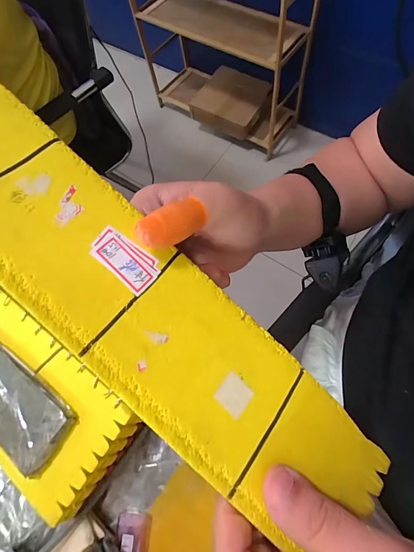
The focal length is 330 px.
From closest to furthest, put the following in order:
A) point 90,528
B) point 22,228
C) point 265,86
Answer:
point 22,228 → point 90,528 → point 265,86

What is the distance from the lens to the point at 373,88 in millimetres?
1265

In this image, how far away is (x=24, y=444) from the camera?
0.841 feet

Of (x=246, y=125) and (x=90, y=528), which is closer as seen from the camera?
(x=90, y=528)

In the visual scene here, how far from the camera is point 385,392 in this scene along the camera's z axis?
0.328 meters

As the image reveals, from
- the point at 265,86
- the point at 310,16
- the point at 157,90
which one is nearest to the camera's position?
the point at 310,16

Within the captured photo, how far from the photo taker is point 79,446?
25.8cm

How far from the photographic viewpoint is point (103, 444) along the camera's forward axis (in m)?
0.258

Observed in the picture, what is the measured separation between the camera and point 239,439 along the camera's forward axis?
0.181m

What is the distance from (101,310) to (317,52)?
1.346 meters

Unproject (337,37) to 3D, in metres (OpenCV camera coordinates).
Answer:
(0.474, -0.868, 1.056)

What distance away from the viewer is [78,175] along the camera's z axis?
183 mm

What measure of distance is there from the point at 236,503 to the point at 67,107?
79.9 cm

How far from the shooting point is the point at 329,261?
311 mm

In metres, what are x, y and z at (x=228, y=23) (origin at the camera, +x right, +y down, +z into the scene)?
(0.073, -0.873, 1.009)

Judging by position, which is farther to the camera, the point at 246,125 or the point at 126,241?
the point at 246,125

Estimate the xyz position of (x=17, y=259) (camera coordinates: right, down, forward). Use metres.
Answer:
(-0.091, -0.010, 0.165)

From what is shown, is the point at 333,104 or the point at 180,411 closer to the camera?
the point at 180,411

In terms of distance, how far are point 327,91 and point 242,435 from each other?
1.468 m

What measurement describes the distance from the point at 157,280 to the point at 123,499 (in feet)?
0.665

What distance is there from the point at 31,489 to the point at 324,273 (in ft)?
0.908

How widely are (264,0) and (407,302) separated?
4.047 ft

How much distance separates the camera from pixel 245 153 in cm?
134.3
